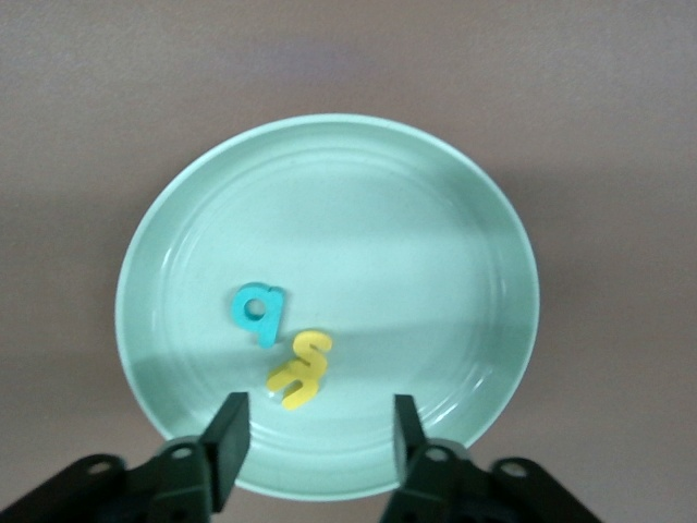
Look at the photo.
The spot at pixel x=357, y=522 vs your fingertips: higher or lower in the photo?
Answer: lower
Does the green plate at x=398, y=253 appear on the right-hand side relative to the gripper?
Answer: yes
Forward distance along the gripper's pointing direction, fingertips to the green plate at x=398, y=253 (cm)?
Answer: roughly 5.6 centimeters
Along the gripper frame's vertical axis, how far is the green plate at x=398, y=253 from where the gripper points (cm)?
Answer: 5.9 centimeters up
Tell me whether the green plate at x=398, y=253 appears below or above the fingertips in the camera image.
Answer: above
